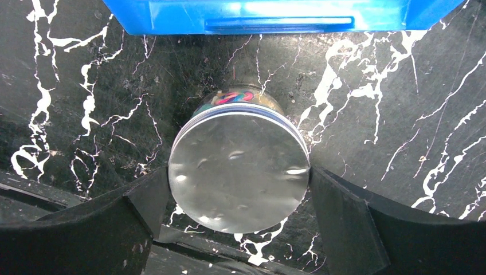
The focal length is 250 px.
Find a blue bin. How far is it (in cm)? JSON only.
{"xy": [145, 16], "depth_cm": 11.4}
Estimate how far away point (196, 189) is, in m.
0.146
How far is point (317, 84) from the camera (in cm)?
19.0
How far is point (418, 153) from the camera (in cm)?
21.5
